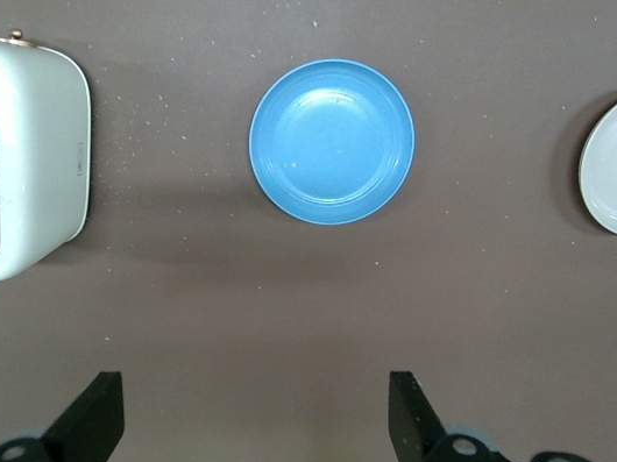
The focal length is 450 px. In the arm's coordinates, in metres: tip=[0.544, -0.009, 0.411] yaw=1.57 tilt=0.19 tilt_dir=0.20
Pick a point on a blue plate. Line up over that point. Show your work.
Blue plate: at (331, 142)
Where the gripper would land: (263, 170)
Offset right in the image ≈ 0.084 m
Offset up in the image ≈ 0.031 m
Image right, in the arm's axes = (cos(yaw), sin(yaw)) = (cos(1.57), sin(1.57)) = (0.001, 1.000)
Image up, in the arm's axes = (-sin(yaw), cos(yaw)) = (-1.000, 0.001)
Move = offset right · image right + offset up · image up = 0.084 · (0.001, 1.000) + 0.031 · (-1.000, 0.001) = (-0.031, 0.084) m
Target = tip + move = (0.544, -0.009) + (-0.031, 0.084) = (0.513, 0.075) m
Distance to move = √((-0.031)² + 0.084²) = 0.090 m
Already lined up (within 0.02 m)? 0.090 ≥ 0.02, so no
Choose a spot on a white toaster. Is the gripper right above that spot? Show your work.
White toaster: at (38, 148)
Where the gripper would land: (263, 170)
Offset right in the image ≈ -0.205 m
Offset up in the image ≈ 0.051 m
Image right, in the arm's axes = (cos(yaw), sin(yaw)) = (cos(1.57), sin(1.57)) = (0.001, 1.000)
Image up, in the arm's axes = (-sin(yaw), cos(yaw)) = (-1.000, 0.001)
Move = offset right · image right + offset up · image up = -0.205 · (0.001, 1.000) + 0.051 · (-1.000, 0.001) = (-0.051, -0.205) m
Target = tip + move = (0.544, -0.009) + (-0.051, -0.205) = (0.493, -0.214) m
Distance to move = √((-0.051)² + (-0.205)²) = 0.211 m
Lined up (within 0.02 m)? 0.211 ≥ 0.02, so no
